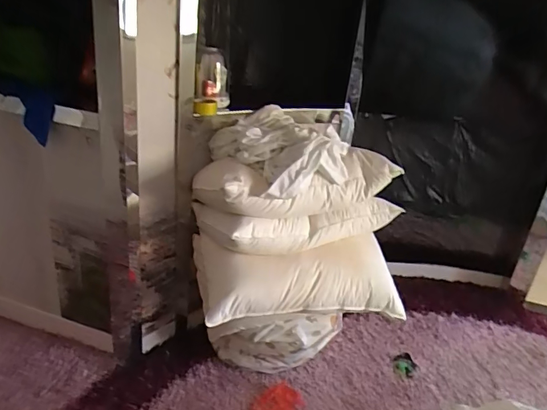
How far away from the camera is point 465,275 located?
2.711 m

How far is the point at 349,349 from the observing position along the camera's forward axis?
2069mm

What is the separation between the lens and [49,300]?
6.295 feet

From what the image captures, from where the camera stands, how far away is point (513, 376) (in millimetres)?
2022

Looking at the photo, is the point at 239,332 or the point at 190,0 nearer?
the point at 190,0

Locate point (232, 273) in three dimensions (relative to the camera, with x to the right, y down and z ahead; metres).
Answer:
(-0.148, 0.248, 1.616)

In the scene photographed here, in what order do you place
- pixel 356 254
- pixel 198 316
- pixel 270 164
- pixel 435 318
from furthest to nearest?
pixel 435 318, pixel 198 316, pixel 356 254, pixel 270 164

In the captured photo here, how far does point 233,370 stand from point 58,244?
2.902 ft

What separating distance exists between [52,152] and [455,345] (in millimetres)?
1983

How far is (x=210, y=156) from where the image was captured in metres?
1.786

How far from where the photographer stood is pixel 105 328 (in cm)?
189.2

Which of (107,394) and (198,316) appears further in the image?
(198,316)

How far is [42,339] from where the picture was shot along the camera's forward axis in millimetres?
1950

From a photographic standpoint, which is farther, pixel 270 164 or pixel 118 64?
pixel 270 164

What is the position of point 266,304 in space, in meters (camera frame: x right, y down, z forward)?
(-0.024, 0.361, 1.602)

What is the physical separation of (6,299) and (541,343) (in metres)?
2.604

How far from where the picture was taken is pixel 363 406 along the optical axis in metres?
1.754

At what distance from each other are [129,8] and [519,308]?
2.448m

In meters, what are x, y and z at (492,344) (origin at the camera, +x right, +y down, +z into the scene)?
(1.084, 0.692, 2.199)

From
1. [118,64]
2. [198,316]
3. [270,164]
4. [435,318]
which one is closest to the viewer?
[118,64]

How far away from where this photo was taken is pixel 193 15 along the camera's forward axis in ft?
5.225

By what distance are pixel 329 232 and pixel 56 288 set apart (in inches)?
46.15

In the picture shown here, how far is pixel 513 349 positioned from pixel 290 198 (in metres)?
1.477
